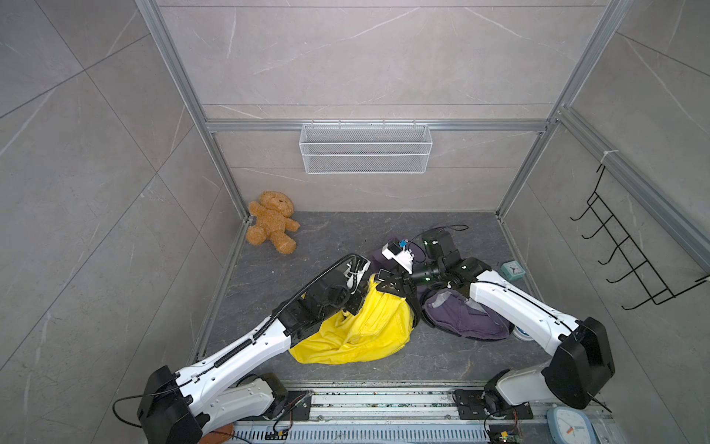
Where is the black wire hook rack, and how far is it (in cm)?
(644, 272), 65.5 cm
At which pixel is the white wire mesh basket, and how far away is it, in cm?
(317, 149), 91.0 cm
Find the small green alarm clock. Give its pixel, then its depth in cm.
(512, 270), 101.2 cm
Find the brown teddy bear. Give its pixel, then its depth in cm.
(271, 215), 109.7 cm
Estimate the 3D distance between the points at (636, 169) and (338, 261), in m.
0.763
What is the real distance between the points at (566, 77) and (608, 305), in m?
0.689
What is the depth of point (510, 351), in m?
0.852
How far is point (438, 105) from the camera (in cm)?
89.5
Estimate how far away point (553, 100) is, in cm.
88.5
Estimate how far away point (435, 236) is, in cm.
62.9
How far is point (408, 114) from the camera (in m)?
0.922
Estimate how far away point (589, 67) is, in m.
0.789
